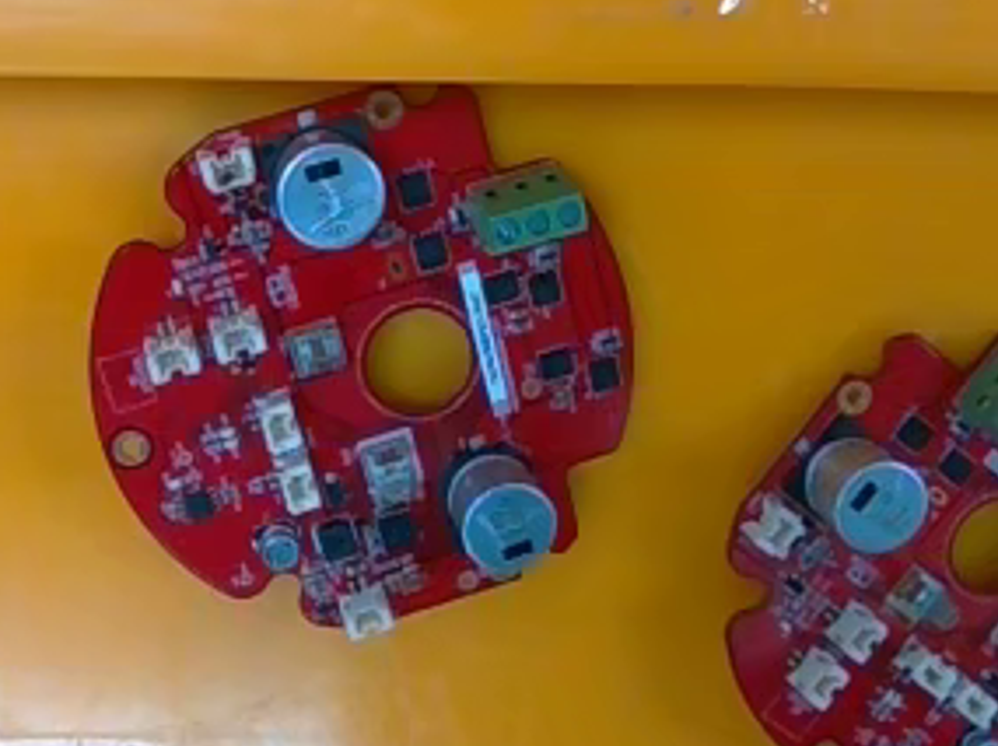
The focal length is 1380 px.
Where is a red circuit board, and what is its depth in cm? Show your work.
Location: (204, 467)
Endpoints: (107, 457), (611, 256)
Span in pixels = √((611 − 107)² + (457 − 256)²) = 543 px
True span ≈ 9.0 cm
Depth = focal length × true span / span in pixels = 1380 × 9.0 / 543 = 22.9 cm
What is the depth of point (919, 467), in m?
0.24
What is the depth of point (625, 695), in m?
0.27
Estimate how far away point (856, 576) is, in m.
0.24
